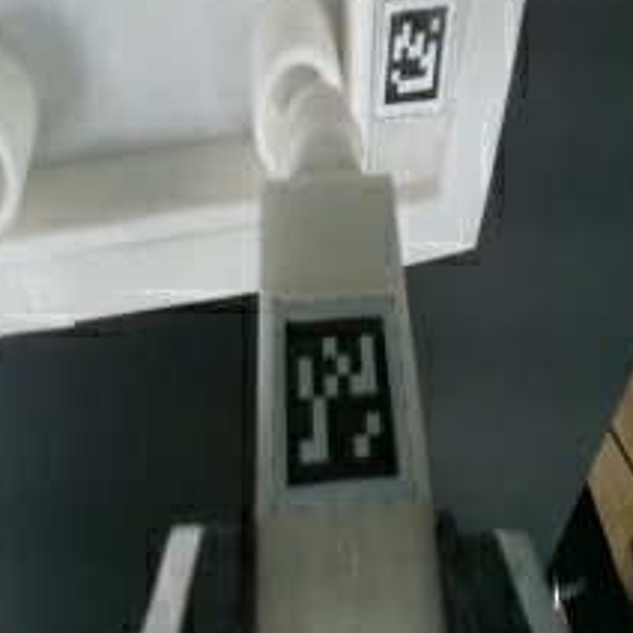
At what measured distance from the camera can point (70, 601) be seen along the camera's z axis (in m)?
0.339

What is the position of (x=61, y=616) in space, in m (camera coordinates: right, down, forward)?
(-0.186, 0.123, 0.346)

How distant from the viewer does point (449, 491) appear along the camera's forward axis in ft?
1.153

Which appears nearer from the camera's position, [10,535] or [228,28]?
[228,28]

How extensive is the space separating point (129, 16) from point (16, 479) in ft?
0.612

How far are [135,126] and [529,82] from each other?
0.555 feet

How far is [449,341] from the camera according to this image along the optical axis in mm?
278

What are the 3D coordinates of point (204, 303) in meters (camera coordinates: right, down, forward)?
(-0.056, -0.004, 0.237)

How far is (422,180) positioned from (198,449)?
16.8 centimetres

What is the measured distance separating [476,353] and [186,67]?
0.193m

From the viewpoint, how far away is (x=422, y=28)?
16.3cm

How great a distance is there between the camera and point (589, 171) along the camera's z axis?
9.37 inches

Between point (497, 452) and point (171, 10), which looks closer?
point (171, 10)

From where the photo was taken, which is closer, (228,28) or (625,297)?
(228,28)

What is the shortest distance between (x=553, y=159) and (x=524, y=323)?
0.224 ft

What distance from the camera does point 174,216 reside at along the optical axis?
0.178 m

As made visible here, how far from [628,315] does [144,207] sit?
283mm

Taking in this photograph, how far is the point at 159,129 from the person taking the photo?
18.9 cm

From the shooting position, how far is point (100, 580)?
1.092ft

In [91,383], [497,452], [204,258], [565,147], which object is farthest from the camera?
[497,452]

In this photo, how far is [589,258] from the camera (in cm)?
26.5

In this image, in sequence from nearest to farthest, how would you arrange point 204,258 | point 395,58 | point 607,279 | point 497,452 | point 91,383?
1. point 395,58
2. point 204,258
3. point 91,383
4. point 607,279
5. point 497,452

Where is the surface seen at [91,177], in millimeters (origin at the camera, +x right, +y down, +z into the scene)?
(-88, -30, 184)
